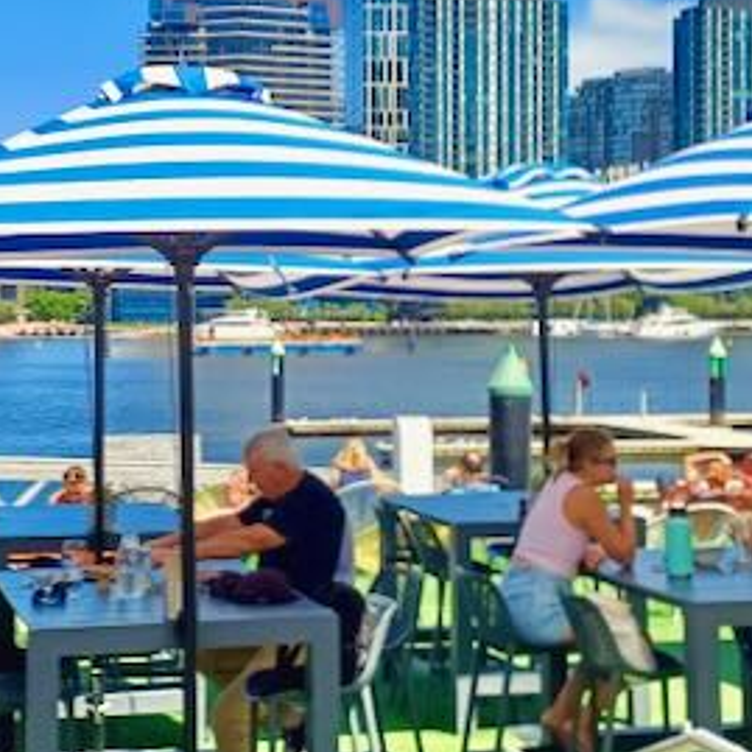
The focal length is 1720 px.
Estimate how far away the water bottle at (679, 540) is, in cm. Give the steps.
Edge pixels: (679, 510), (679, 578)
Actual size ≈ 22.7 cm
Size in the image = 578 - 510 = 68 px
Depth = focal length * actual size / size in the image = 1720 * 22.7 / 68 = 574.2 cm
